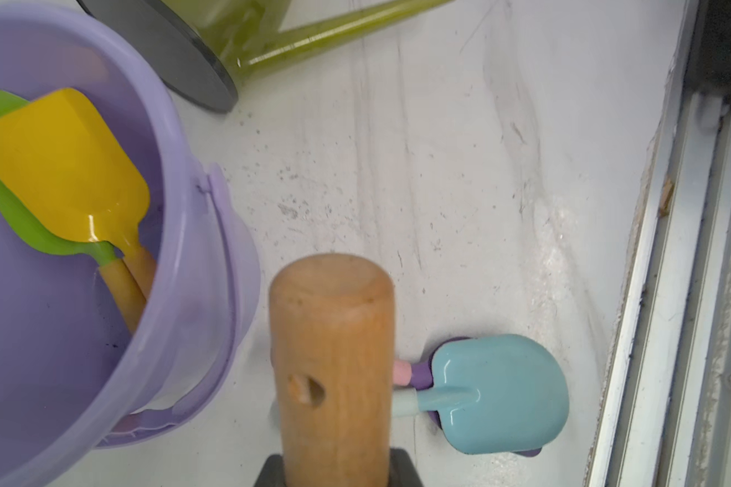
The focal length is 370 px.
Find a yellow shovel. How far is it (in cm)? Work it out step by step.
Position in the image: (62, 165)
Endpoints: (47, 228), (125, 153)
Size in the image = √((125 - 47)² + (228 - 153)²) = 108 px
Actual size ≈ 5.9 cm
Distance = focal length · actual size / size in the image = 370 · 5.9 / 108 = 20.2 cm
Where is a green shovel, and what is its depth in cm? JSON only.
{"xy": [15, 212], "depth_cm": 21.5}
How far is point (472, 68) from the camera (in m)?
0.319
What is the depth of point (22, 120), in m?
0.188
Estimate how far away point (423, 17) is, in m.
0.331
